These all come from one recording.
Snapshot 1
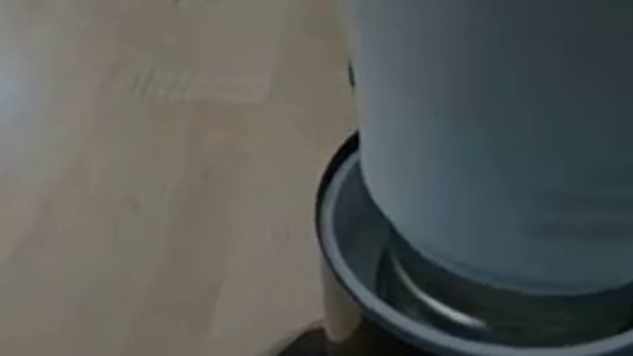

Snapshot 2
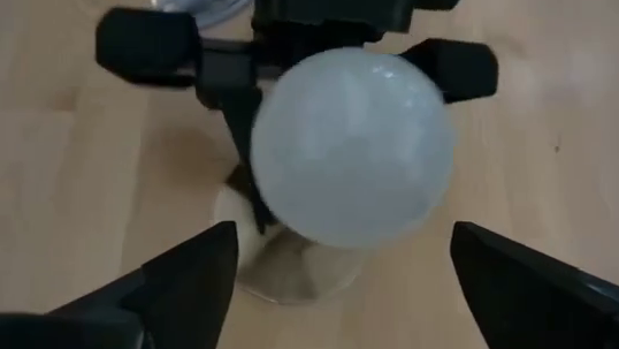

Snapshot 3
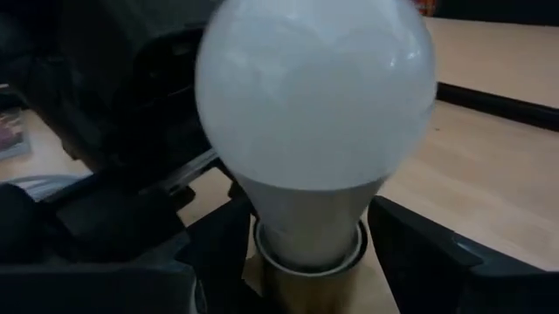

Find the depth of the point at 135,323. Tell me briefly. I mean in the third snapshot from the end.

17.3 cm from the camera.

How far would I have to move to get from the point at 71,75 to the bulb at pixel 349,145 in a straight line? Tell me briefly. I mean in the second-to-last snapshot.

approx 22.1 cm

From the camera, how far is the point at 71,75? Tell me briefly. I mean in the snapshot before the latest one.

It's about 23.7 cm away.

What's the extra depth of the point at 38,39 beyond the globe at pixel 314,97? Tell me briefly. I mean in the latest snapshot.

Something like 6.1 cm.

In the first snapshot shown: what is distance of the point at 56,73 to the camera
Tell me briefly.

Roughly 25.9 cm.

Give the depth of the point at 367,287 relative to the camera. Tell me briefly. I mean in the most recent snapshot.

Looks like 16.6 cm.

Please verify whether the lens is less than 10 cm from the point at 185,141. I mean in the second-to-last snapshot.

no

